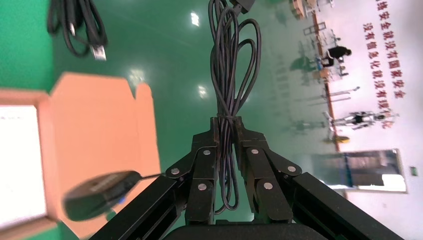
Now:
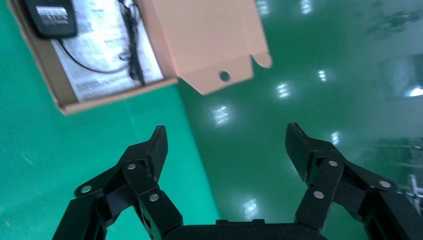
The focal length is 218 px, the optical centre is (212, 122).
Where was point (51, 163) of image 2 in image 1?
out of view
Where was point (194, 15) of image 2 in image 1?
[101, 152]
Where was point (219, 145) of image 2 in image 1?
out of view
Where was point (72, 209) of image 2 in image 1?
on the gripper
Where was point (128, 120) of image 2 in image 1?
out of view
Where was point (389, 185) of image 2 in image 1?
on the gripper
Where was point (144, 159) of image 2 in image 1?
on the gripper
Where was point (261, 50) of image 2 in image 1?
hidden
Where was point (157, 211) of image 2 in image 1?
on the gripper
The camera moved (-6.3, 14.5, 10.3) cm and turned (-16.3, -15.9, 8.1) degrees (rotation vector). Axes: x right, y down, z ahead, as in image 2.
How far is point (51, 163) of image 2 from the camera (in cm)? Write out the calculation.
Match in image 1: out of view, so can't triangulate
Depth ≈ 31.5 cm
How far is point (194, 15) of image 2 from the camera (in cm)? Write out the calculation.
Match in image 1: (101, 152)
Lens distortion: small
With the camera's turn undone = (101, 152) rotated by (16.3, 15.9, -8.1) degrees = (170, 99)
Disparity in y = 99 - 15 = 84 px
Pixels from centre = 99 - 122 = -23 px
Depth = (focal length · move down - pixels from centre · move ahead) / disparity = (218 · 14.5 - (-23) · 10.3) / 84 = (3161 - (-236.9)) / 84 = 3397.9 / 84 = 40.5 cm
